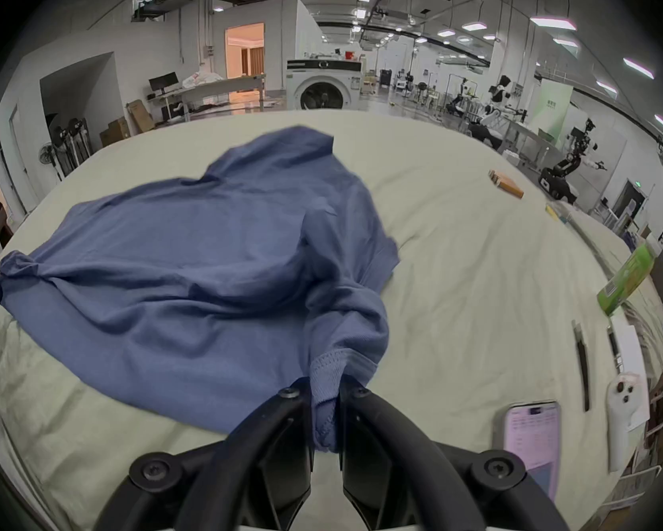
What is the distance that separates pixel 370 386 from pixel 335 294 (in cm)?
7.7

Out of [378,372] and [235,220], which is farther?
[235,220]

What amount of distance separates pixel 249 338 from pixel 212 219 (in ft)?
0.611

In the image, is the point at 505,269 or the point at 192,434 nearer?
the point at 192,434

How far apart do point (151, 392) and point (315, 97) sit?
2.124m

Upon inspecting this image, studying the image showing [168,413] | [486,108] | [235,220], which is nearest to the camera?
[168,413]

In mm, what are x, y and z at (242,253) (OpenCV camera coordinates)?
(-83, -12, 201)

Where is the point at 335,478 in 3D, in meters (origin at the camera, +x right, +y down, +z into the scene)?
(0.003, 0.118, 0.088)

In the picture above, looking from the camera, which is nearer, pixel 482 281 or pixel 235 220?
pixel 482 281

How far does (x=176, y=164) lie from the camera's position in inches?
15.04

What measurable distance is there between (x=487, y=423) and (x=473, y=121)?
524.4 cm

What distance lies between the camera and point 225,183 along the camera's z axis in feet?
0.935

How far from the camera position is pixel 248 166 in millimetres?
301

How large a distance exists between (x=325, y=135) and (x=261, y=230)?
0.206 m

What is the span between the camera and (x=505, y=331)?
0.557ft

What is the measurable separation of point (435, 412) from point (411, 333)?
0.065 meters

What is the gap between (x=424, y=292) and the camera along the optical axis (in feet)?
0.643

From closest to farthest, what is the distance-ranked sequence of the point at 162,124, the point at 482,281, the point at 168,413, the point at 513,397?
the point at 168,413
the point at 513,397
the point at 482,281
the point at 162,124

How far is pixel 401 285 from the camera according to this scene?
199mm

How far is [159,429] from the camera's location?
0.337 ft

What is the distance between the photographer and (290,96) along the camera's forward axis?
1498 millimetres

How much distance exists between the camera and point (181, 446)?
0.098 meters

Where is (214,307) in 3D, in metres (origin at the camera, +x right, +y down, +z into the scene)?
(-0.072, 0.025, 0.126)
